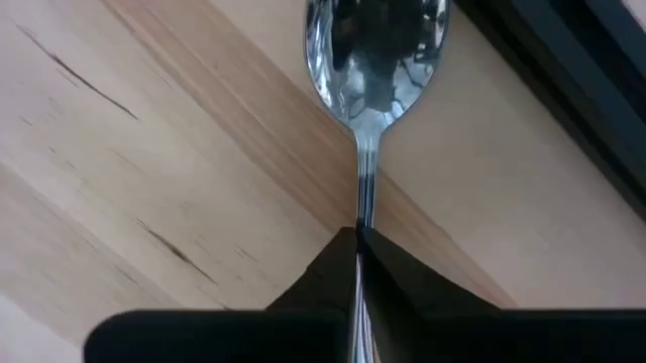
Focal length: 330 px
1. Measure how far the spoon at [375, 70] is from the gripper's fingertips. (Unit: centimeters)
5.4 cm
